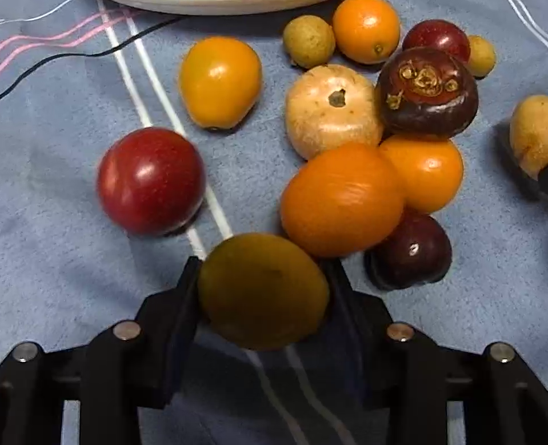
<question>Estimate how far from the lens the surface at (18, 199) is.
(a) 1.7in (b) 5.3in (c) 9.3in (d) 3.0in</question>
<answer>b</answer>
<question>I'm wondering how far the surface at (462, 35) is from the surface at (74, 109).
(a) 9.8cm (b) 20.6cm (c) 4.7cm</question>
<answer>b</answer>
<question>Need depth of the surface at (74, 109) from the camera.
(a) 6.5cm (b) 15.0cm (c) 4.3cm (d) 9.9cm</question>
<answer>b</answer>
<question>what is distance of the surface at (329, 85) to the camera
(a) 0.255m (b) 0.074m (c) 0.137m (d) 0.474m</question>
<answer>c</answer>
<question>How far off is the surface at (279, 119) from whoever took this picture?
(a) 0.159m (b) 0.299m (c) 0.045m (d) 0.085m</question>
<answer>a</answer>
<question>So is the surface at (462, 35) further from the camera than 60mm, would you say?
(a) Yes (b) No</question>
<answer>a</answer>
